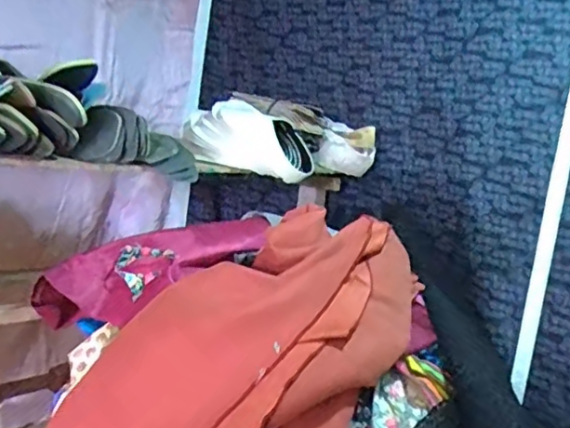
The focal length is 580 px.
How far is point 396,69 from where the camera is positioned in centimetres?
132.5

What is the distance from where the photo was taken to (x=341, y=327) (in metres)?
0.820

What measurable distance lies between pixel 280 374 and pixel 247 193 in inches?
37.54

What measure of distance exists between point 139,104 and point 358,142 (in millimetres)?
597

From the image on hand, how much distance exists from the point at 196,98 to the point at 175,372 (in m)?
1.036

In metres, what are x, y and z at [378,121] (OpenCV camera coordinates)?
(0.218, -0.215, 1.354)

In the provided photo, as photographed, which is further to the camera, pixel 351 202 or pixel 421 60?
pixel 351 202

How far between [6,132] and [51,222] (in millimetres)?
555

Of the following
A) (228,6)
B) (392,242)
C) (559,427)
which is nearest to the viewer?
(392,242)

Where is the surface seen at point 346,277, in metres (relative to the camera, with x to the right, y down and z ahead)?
(0.093, 0.097, 0.883)

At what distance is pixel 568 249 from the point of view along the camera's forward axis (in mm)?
1105

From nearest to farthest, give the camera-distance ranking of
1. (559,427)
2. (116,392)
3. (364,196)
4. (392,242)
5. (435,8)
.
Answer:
(116,392)
(392,242)
(559,427)
(435,8)
(364,196)

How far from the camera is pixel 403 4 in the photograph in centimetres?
131.2

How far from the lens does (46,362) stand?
1.299m

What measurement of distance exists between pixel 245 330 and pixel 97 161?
36.1 cm

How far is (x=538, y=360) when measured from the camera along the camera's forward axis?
1.128 meters

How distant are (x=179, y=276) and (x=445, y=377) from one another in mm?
426

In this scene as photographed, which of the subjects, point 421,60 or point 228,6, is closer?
point 421,60

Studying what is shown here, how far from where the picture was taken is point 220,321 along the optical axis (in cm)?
79.1

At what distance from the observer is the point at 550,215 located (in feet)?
3.671

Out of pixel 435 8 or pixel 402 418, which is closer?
pixel 402 418

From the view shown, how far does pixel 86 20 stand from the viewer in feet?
4.044

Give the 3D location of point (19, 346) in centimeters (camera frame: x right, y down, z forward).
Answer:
(-56.5, 28.1, 123.7)
